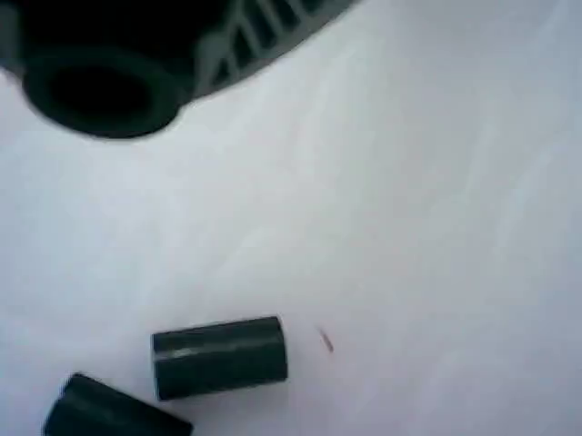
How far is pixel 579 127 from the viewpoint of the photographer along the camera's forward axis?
0.897 ft

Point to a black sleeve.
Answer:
[91,85]

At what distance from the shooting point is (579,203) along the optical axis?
276 millimetres
